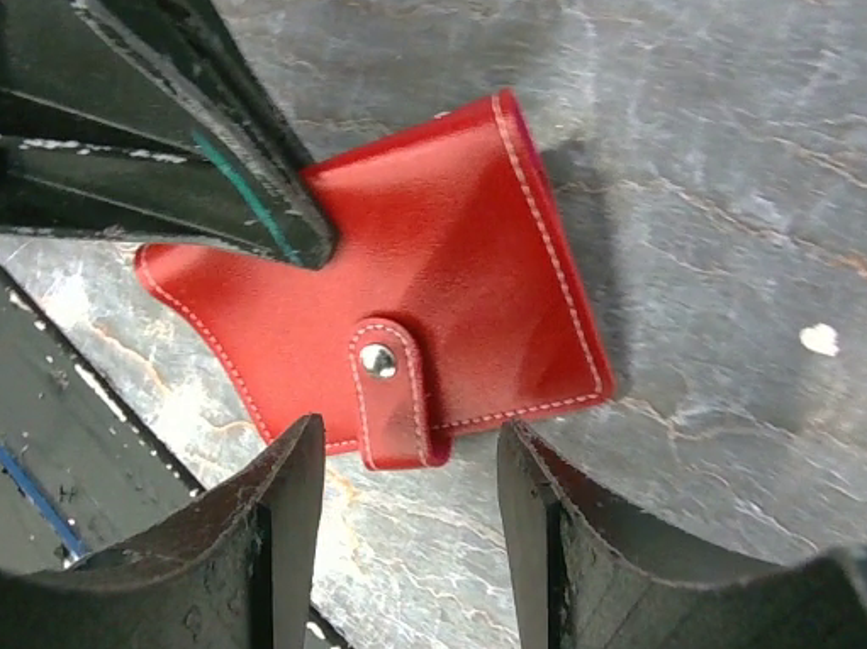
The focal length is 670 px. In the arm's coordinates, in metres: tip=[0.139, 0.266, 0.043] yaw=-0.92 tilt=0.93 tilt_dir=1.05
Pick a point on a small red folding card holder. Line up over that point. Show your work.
Small red folding card holder: pixel (445, 324)
Where the gripper would land: (441, 420)
Error right in the image ≈ 0.005 m
Error up in the image ≈ 0.024 m
Image right, in the arm's axes = (cos(yaw), sin(yaw)) = (cos(-0.92), sin(-0.92)) = (0.606, -0.796)
Image up, in the arm's axes = (-sin(yaw), cos(yaw)) = (0.796, 0.606)
Move = error right · image right + error up · image up = 0.005 · (0.606, -0.796) + 0.024 · (0.796, 0.606) = (0.022, 0.011) m
New position = tip + move = (0.139, 0.266) + (0.022, 0.011) = (0.161, 0.277) m
Distance to move = √(0.022² + 0.011²) = 0.025 m
Lined up before the move (within 0.02 m)? 0.025 ≥ 0.02, so no
